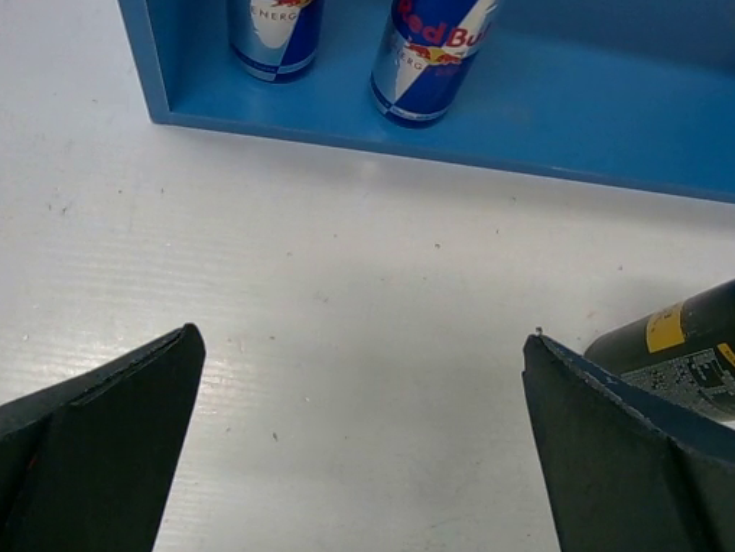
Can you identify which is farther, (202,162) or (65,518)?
(202,162)

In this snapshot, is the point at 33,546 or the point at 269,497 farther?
the point at 269,497

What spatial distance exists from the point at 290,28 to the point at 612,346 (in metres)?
0.240

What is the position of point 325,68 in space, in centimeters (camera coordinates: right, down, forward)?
(-2.6, -12.9, 35.4)

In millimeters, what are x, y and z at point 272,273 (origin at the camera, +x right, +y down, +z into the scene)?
(-52, -1, 313)

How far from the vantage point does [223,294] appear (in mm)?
304

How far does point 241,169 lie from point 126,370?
234mm

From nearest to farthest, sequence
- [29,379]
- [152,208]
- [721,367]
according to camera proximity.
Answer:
[721,367]
[29,379]
[152,208]

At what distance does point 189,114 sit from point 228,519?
217mm

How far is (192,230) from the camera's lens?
1.026 feet

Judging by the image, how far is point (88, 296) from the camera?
0.291 m

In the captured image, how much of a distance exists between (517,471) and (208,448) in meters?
0.162

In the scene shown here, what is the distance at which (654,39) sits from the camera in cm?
42.1

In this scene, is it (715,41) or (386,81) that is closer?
(386,81)

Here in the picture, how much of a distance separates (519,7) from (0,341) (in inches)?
15.27

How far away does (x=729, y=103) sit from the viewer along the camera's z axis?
1.359ft

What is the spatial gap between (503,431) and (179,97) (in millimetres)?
261

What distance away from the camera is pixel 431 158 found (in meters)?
0.355

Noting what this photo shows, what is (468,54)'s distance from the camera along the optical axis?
0.956 ft

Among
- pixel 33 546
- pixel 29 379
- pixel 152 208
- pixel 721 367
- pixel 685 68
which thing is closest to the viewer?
pixel 33 546

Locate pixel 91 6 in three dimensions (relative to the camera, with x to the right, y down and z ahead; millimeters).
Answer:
(-169, -165, 349)

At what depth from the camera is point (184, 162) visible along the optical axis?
32.5 cm

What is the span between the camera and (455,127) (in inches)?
14.07
